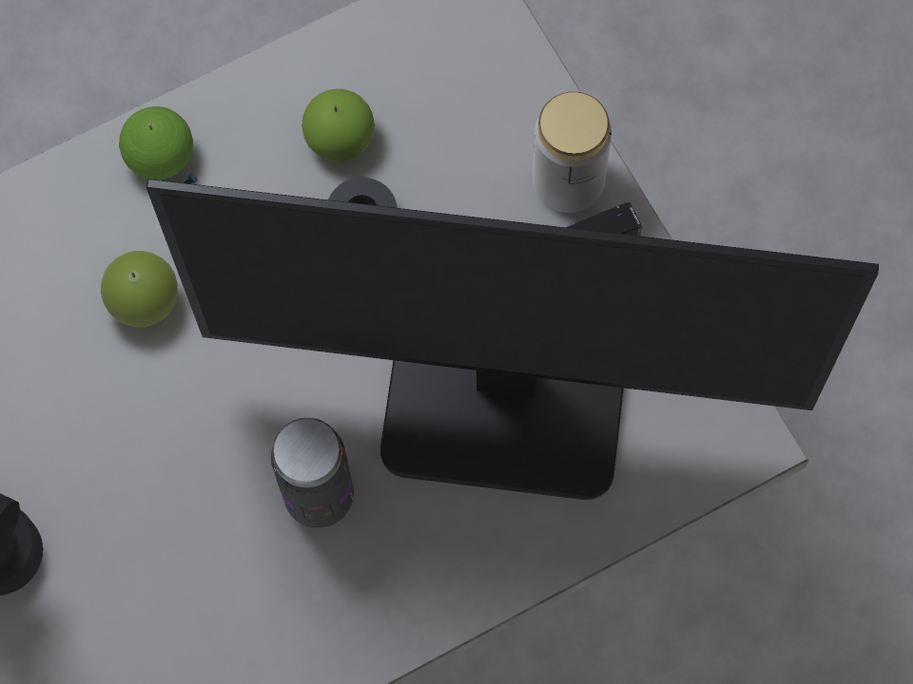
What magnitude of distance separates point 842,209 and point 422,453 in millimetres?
1067

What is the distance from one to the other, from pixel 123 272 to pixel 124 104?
0.979 metres

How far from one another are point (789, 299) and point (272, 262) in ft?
1.366

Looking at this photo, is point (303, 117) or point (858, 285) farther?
point (303, 117)

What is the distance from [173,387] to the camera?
2.040 m

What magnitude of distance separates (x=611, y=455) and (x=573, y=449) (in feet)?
0.118

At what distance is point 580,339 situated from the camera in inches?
71.65

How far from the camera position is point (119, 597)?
6.477 feet

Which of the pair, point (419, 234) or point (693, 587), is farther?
point (693, 587)

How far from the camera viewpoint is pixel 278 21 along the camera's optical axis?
2980mm

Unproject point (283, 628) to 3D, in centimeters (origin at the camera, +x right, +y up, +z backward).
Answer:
(-15.8, -26.2, -196.2)

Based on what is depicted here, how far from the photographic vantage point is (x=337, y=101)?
2.066 m

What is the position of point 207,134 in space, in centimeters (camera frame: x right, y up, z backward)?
(-24.7, 20.6, -212.7)

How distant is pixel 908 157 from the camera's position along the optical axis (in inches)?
114.18

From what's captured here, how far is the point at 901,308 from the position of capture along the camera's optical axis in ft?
9.281

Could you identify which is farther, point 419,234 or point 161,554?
point 161,554

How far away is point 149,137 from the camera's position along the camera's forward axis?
80.91 inches

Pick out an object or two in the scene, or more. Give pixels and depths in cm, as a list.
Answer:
- monitor (509,323): 180.5 cm
